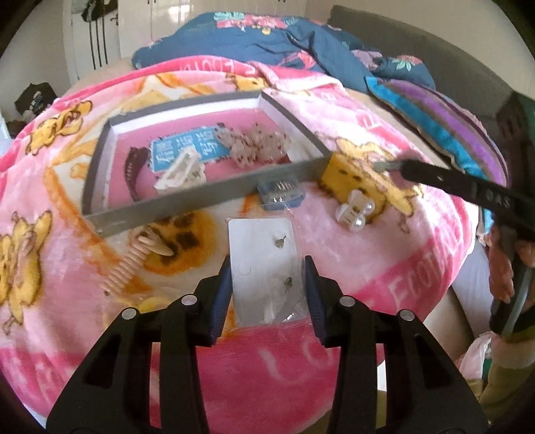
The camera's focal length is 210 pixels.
Input: To find the white clip @ (179,169) in a copy of this photo flipped top-to-bottom, should you look on the right or left?
Output: left
Input: Ignoring the half of the frame that the pearl clip @ (354,210) is missing from, which half remains to look at, right or left?
Output: right
Input: In this photo, which edge of the dark clip @ (132,167) faces toward the pearl clip @ (354,210): left or right?
Output: right
